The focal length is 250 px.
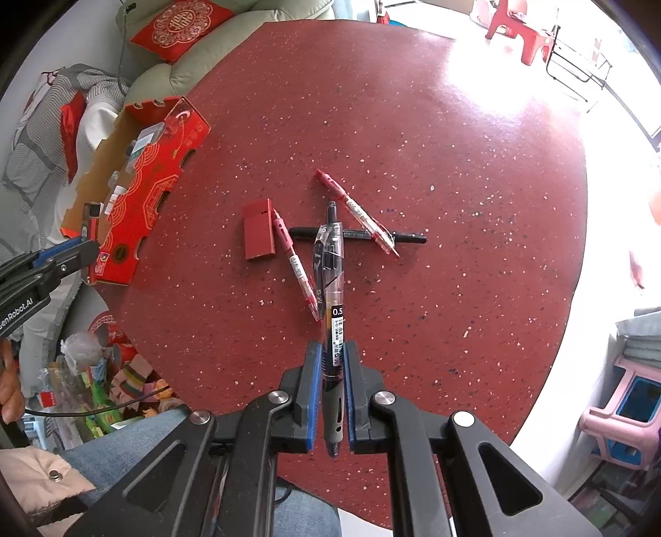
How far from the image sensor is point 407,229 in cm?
24.5

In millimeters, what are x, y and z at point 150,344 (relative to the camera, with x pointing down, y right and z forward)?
(87, -257, 285)

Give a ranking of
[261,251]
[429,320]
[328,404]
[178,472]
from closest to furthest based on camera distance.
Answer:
[178,472] < [328,404] < [429,320] < [261,251]

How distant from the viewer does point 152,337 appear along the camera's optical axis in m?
0.286

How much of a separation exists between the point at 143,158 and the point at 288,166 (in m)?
0.197

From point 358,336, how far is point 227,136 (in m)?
0.327

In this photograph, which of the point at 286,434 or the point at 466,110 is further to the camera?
the point at 466,110

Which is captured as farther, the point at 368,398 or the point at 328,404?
the point at 328,404

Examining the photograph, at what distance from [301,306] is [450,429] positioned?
20.5 centimetres

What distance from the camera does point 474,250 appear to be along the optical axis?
23.0 cm

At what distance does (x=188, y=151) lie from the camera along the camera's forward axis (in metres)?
0.300

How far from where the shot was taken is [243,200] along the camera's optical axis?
0.284 m

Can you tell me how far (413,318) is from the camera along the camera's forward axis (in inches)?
9.20

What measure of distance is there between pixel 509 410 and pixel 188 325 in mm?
384

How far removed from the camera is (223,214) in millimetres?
286

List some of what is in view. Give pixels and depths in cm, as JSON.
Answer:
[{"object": "black gel pen", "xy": [332, 289], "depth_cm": 11.5}, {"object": "small red box", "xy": [258, 229], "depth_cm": 26.5}, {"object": "black marker", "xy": [359, 234], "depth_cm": 24.6}]

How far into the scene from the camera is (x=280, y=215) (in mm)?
272

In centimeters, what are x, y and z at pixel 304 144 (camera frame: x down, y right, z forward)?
(-17.0, -3.5, 28.0)
